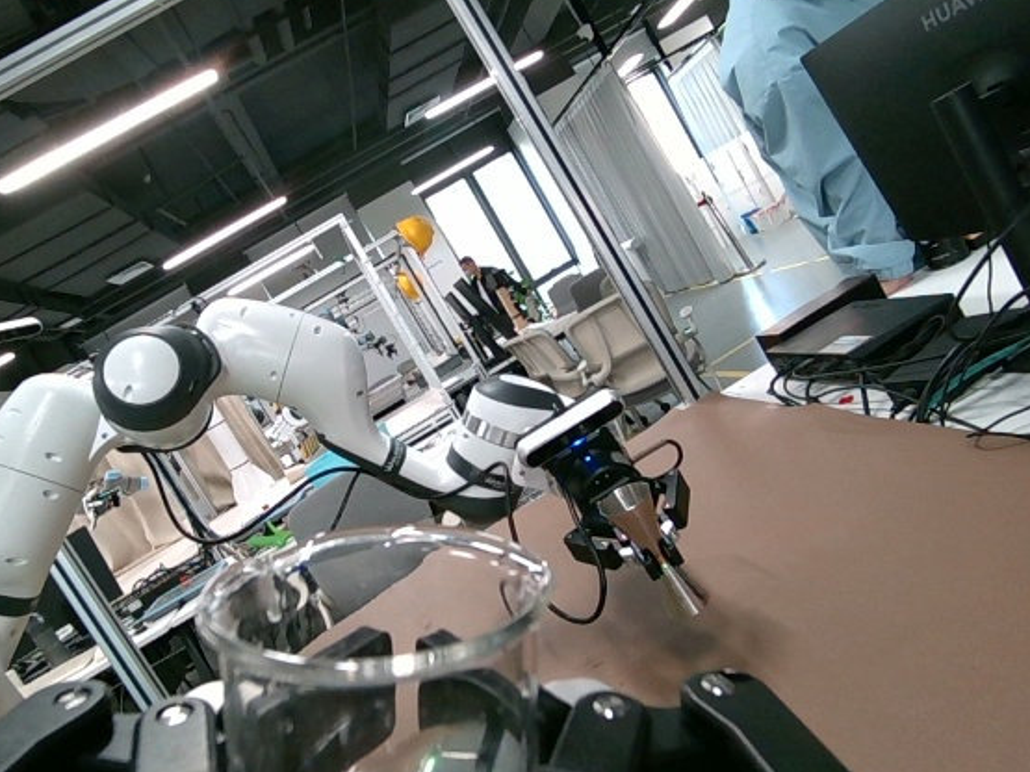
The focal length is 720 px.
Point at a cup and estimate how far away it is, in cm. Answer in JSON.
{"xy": [425, 618], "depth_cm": 14.2}
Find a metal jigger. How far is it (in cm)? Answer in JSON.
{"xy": [628, 503], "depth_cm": 64.1}
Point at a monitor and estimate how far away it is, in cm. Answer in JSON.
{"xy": [962, 30], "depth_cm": 77.3}
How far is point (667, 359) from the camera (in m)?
1.371
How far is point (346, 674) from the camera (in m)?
0.097
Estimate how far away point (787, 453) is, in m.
0.945
